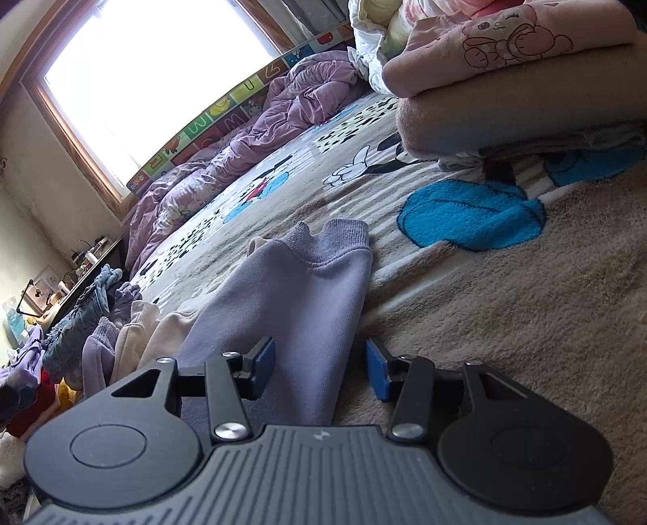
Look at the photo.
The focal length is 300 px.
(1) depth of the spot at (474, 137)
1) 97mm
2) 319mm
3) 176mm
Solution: 3)
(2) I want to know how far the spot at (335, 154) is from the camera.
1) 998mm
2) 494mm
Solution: 2)
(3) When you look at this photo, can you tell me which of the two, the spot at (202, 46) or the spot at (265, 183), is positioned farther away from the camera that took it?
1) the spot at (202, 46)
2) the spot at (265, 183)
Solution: 1)
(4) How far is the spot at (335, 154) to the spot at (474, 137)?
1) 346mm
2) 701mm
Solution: 1)
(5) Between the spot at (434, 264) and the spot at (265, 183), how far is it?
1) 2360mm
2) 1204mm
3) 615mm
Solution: 3)
